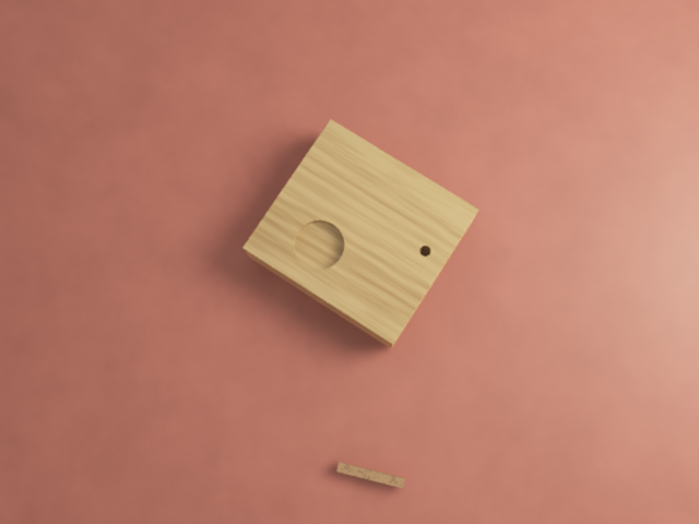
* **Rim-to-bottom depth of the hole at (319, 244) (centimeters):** 0.8
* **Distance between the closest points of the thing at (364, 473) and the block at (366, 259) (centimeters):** 11.0
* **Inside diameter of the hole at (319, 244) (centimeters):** 4.6
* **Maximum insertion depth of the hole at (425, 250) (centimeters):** 1.9
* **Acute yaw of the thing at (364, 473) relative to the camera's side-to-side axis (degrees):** 14
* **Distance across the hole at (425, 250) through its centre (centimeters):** 1.0
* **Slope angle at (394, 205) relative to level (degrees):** 0
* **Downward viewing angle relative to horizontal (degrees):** 79
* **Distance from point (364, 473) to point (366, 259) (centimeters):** 19.0
